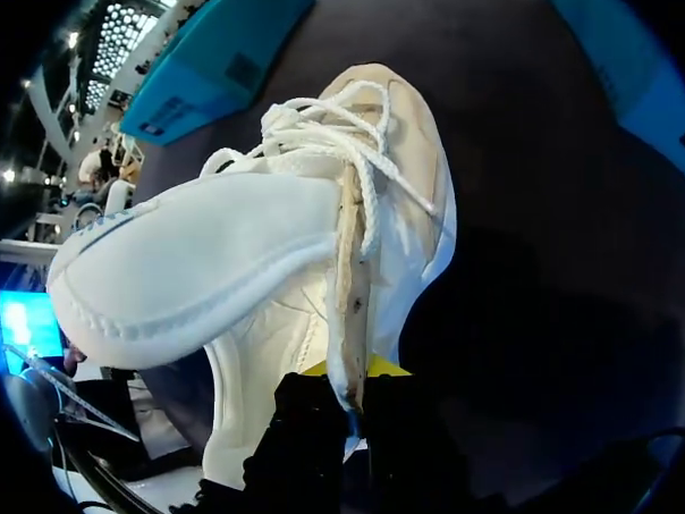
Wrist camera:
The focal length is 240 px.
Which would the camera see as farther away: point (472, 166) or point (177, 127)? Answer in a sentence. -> Point (177, 127) is more distant.
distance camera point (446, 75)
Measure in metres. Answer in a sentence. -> I'd estimate 0.150 m.
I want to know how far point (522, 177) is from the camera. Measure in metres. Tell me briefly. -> 0.125 m from the camera.
